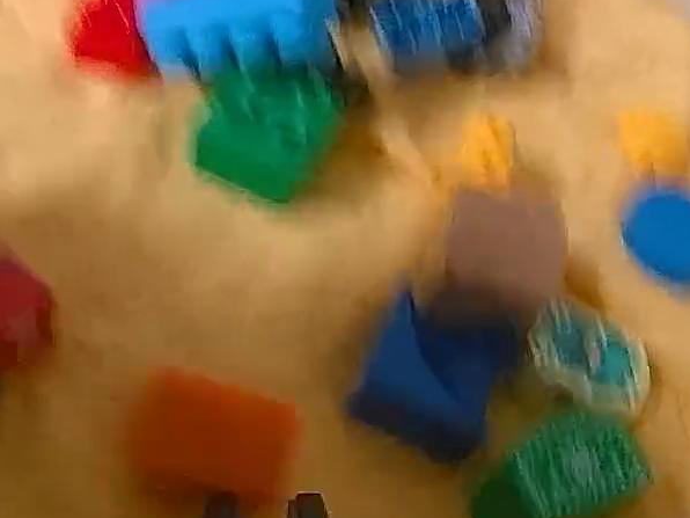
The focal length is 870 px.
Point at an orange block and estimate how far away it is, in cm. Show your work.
Pixel: (196, 433)
Opposite edges: (128, 422), (294, 446)
Size in pixels = √((294 - 128)² + (446 - 422)²) = 168 px
Actual size ≈ 3.4 cm
Depth = focal length × actual size / size in pixels = 870 × 3.4 / 168 = 17.6 cm
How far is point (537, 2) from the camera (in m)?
0.272
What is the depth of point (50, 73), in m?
0.240
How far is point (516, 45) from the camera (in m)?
0.255
